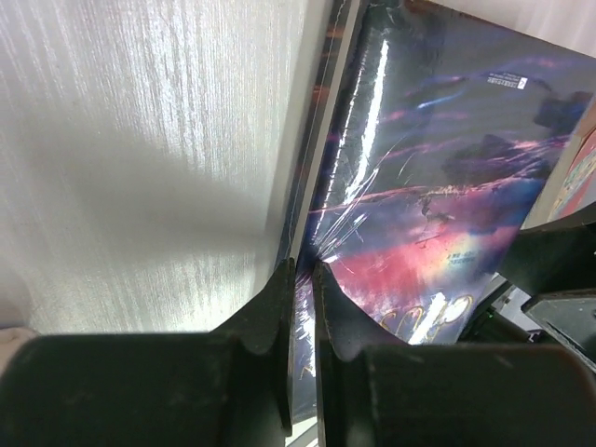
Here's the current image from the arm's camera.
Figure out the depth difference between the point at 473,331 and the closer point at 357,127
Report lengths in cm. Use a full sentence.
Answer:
The distance from the camera to the point at 473,331 exceeds that to the point at 357,127 by 37.1 cm.
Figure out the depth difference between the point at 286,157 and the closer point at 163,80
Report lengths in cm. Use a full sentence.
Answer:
The distance from the camera to the point at 286,157 exceeds that to the point at 163,80 by 4.0 cm.
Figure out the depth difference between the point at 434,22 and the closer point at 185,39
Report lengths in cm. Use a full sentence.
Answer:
The distance from the camera to the point at 434,22 exceeds that to the point at 185,39 by 2.4 cm.
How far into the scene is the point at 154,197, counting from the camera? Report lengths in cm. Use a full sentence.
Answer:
The point at 154,197 appears at a camera distance of 10.4 cm.
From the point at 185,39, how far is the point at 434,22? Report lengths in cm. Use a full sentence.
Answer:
The actual distance between the point at 185,39 and the point at 434,22 is close to 7.6 cm.
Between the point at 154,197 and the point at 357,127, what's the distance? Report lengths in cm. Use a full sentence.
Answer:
A string stretched from the point at 154,197 to the point at 357,127 would measure 6.6 cm.
